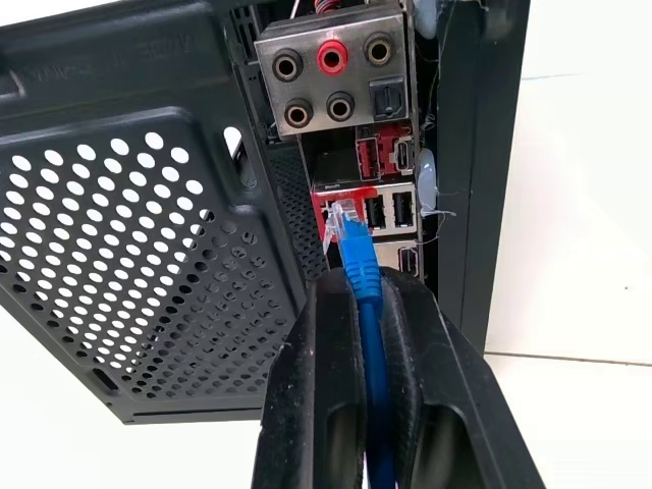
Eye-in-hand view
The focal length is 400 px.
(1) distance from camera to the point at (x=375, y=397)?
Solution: about 6.9 cm
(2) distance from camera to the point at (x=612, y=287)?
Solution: about 21.4 cm
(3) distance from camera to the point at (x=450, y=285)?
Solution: about 14.8 cm
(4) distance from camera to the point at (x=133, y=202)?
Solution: about 12.4 cm
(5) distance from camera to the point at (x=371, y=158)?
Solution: about 12.2 cm
